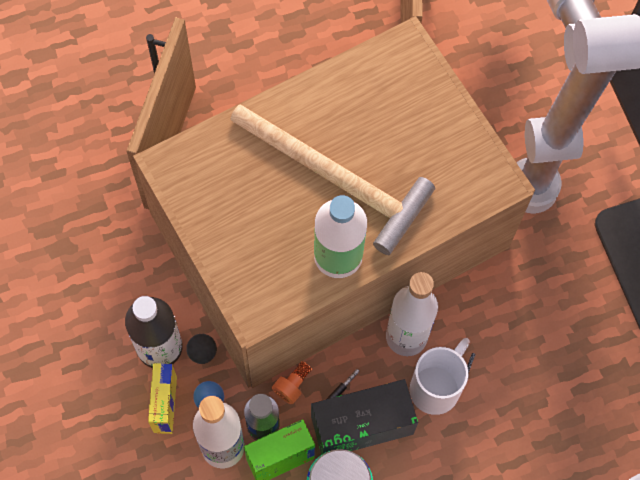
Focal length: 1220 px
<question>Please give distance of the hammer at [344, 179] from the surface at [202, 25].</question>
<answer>The hammer at [344, 179] and the surface at [202, 25] sit about 0.48 m from each other.</answer>
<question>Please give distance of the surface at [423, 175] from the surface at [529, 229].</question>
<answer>The surface at [423, 175] and the surface at [529, 229] sit about 0.27 m from each other.</answer>
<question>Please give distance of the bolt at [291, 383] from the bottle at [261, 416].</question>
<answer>The bolt at [291, 383] and the bottle at [261, 416] sit about 0.12 m from each other.</answer>
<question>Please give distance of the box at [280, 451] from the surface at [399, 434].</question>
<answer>The box at [280, 451] and the surface at [399, 434] sit about 0.18 m from each other.</answer>
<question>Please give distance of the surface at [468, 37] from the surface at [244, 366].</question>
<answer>The surface at [468, 37] and the surface at [244, 366] sit about 0.67 m from each other.</answer>
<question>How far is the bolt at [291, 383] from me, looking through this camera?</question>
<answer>The bolt at [291, 383] appears at a camera distance of 1.68 m.</answer>
